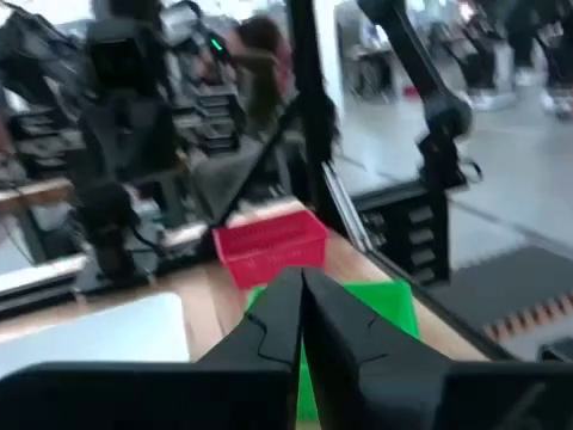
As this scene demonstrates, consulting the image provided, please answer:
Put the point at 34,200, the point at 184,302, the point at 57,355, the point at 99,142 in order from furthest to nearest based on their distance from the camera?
the point at 34,200 → the point at 184,302 → the point at 57,355 → the point at 99,142

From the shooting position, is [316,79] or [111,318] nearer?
[111,318]

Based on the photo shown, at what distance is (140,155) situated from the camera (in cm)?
32.1

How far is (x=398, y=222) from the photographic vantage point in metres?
0.722

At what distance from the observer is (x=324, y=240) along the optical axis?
1.806ft

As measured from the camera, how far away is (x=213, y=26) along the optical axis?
0.326 metres

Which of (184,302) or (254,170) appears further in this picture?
(254,170)

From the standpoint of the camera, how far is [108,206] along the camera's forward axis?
0.575m

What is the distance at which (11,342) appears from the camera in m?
0.368

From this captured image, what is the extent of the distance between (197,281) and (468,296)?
1629 mm

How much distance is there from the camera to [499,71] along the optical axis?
4.710 meters

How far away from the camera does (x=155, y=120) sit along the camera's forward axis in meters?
0.316

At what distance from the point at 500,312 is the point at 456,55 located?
4.129 metres

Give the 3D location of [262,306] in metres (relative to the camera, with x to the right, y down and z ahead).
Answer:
(-0.005, 0.018, 0.078)

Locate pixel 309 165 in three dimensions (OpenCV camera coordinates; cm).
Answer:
(3.8, -8.3, 64.9)

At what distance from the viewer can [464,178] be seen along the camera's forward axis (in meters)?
0.752

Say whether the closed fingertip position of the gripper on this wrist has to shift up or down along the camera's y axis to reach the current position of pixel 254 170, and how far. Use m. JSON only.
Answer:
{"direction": "up", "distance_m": 0.093}

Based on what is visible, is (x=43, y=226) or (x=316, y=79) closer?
(x=316, y=79)

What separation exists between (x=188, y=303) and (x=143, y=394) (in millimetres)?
533

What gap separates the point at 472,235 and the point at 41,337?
2426 millimetres

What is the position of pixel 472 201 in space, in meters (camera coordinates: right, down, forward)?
(1.333, -0.099, 2.835)

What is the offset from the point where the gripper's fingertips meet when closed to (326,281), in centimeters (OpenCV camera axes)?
(0.4, -0.4, -1.6)

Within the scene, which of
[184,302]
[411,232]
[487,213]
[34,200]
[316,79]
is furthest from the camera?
[487,213]

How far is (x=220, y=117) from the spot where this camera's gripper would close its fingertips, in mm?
246

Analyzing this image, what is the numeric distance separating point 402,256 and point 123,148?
1.859 ft

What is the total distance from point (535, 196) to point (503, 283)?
115.3cm

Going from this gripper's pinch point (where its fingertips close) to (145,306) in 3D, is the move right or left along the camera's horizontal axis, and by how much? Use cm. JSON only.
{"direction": "left", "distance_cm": 15.3}
